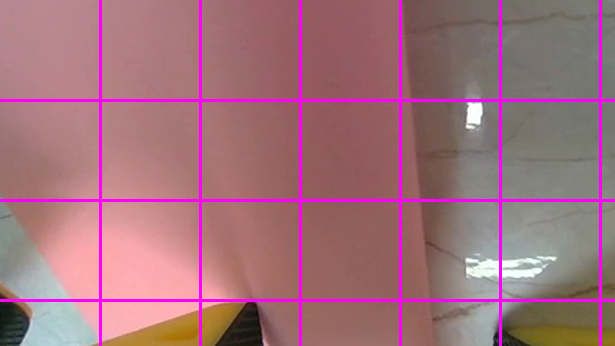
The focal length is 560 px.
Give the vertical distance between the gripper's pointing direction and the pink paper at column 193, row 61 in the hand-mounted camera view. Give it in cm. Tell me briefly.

Target offset 5.2 cm up.

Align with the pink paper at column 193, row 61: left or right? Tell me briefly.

Should be left.

